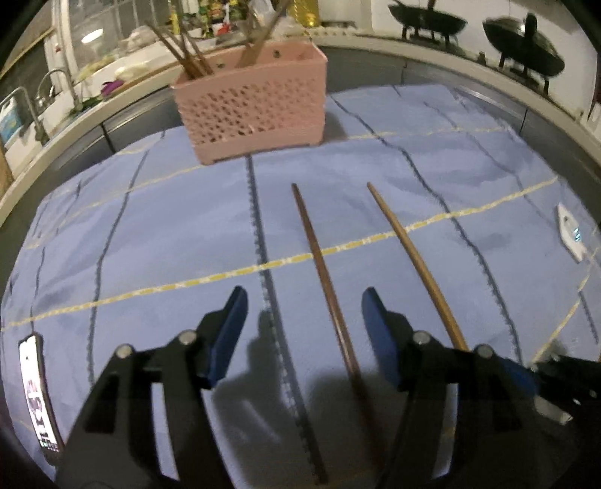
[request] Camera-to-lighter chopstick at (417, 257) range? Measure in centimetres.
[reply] Approx. 16.0 cm.
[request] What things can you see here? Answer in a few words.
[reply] Basket, chopsticks, cloth, phone, pans, gripper.
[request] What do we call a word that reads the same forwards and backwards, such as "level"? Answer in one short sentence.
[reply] It is called a palindrome.
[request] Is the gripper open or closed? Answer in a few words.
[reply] It is open.
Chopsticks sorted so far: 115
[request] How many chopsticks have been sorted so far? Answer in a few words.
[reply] 115 chopsticks
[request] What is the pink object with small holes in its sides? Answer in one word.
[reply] Basket
